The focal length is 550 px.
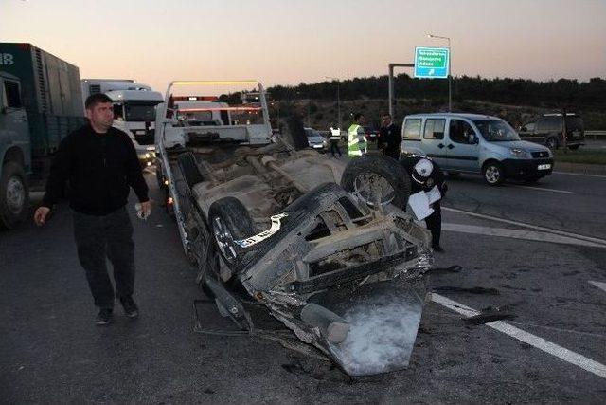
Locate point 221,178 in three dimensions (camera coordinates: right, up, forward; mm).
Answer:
(-927, 268, 6234)

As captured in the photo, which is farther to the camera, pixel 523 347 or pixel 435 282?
pixel 435 282

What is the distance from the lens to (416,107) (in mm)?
78375

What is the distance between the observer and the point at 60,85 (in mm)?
12781

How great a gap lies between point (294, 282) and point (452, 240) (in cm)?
424

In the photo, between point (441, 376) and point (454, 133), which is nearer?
point (441, 376)

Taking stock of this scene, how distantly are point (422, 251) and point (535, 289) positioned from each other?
6.03ft

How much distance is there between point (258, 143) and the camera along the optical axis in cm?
894

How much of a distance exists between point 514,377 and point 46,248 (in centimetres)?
631

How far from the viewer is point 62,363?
3.89 meters

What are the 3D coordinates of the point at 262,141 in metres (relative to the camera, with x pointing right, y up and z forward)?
(-0.68, 1.03, 9.36)

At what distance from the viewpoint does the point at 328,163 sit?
18.5ft

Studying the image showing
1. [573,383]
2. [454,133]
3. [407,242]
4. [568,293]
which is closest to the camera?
[573,383]

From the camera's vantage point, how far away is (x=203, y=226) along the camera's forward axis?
4.96 meters

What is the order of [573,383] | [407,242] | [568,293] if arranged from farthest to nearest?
[568,293] → [407,242] → [573,383]

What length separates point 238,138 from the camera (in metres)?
9.52

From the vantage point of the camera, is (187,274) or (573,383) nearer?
(573,383)

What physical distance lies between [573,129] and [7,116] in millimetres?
24301

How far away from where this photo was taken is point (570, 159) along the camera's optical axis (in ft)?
57.5

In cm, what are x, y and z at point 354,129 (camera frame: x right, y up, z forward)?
(113, 159, 1202)

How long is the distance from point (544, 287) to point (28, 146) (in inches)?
337

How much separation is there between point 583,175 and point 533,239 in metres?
9.03

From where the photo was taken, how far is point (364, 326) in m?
3.64
